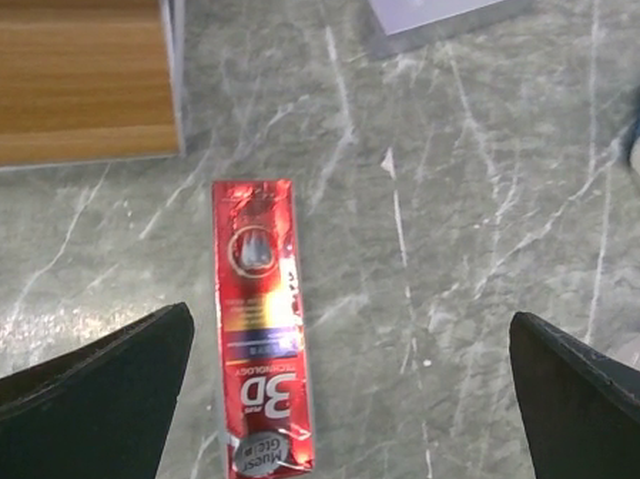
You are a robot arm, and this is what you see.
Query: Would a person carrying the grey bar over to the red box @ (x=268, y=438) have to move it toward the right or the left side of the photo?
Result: left
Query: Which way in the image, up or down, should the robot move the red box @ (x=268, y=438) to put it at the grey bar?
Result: up
